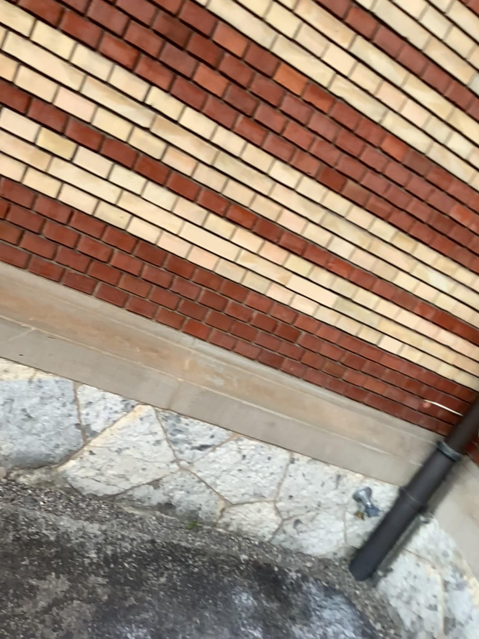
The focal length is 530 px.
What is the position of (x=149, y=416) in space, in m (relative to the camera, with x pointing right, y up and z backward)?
(-0.37, -0.43, -2.17)

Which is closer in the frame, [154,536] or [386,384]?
[154,536]

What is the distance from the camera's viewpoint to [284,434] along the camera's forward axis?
94.2 inches

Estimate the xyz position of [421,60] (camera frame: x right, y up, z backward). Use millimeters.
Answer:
(674, 932, -1938)

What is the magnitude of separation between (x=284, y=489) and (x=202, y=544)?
46 cm

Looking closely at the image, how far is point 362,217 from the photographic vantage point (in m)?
2.15

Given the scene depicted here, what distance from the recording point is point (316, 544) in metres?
2.74

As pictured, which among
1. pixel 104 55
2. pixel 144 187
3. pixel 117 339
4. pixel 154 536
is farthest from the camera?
pixel 154 536

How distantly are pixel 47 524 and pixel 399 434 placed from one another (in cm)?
166

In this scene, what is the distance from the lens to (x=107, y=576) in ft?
6.42

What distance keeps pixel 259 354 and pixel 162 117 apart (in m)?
1.05

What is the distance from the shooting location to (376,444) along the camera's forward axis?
257cm

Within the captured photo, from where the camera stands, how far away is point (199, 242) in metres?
2.03

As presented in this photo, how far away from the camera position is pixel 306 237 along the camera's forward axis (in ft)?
6.98

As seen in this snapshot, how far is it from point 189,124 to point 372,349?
4.24ft

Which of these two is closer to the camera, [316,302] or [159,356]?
[159,356]

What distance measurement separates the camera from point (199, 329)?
218 centimetres

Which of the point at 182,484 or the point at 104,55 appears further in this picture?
the point at 182,484

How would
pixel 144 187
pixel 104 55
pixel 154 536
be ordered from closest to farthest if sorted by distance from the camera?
1. pixel 104 55
2. pixel 144 187
3. pixel 154 536

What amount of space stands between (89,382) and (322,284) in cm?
103

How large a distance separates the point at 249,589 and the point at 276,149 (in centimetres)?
182

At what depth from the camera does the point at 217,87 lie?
5.94 ft

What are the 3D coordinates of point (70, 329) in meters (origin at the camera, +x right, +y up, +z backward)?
(-0.63, -0.06, -1.97)
